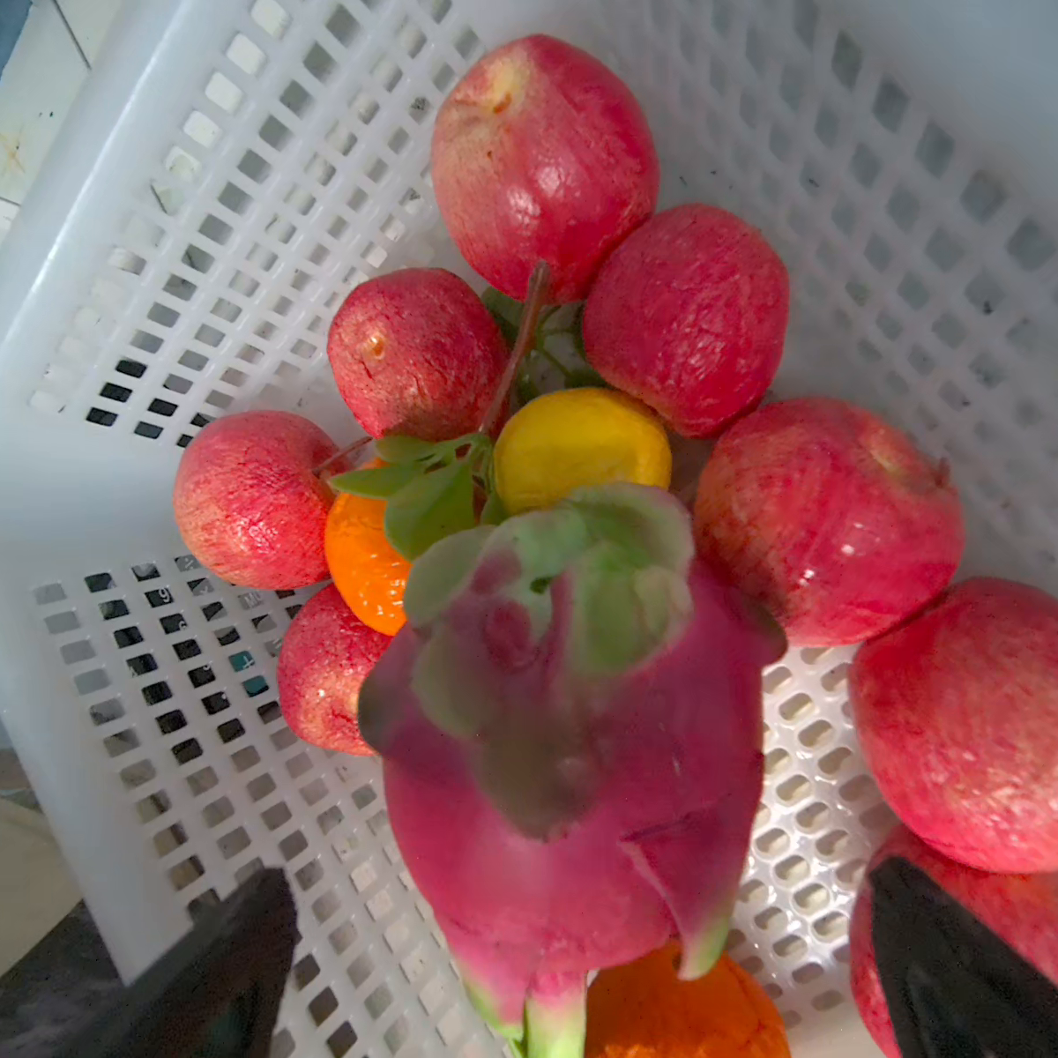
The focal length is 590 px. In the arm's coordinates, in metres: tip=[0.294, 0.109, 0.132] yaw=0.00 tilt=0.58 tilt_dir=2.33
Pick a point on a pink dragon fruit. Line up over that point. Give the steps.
Pink dragon fruit: at (564, 787)
Spot straight below the gripper: (583, 871)
Offset right in the image ≈ -0.001 m
Offset up in the image ≈ 0.015 m
Image right, in the arm's axes = (cos(yaw), sin(yaw)) = (cos(0.00), sin(0.00)) = (1.000, 0.000)
Image up, in the arm's axes = (-sin(yaw), cos(yaw)) = (0.000, 1.000)
Move = offset right × image right + offset up × image up = -0.001 × (1.000, 0.000) + 0.015 × (0.000, 1.000) = (-0.001, 0.015) m
New position = tip + move = (0.294, 0.109) + (-0.001, 0.015) = (0.293, 0.124) m
Length of the move = √((-0.001)² + 0.015²) = 0.015 m
Already lined up (within 0.02 m)? 0.015 < 0.02, so yes
